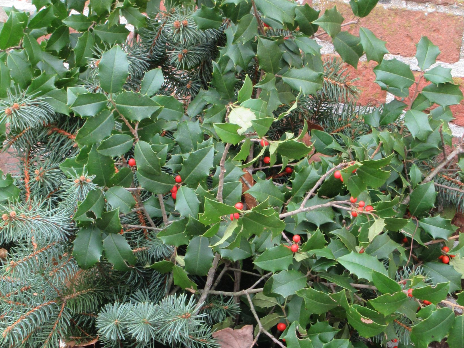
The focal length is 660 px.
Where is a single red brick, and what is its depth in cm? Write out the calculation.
Pixel: (408, 29)
Endpoints: (315, 7), (461, 39)
Apparent span = √((461 − 315)² + (39 − 7)²) = 149 px
Real span ≈ 21.1 cm
Distance from the camera = focal length × real span / apparent span = 660 × 21.1 / 149 = 93.5 cm
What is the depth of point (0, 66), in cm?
71.4
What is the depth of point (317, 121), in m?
0.858
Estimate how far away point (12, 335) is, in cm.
68.6
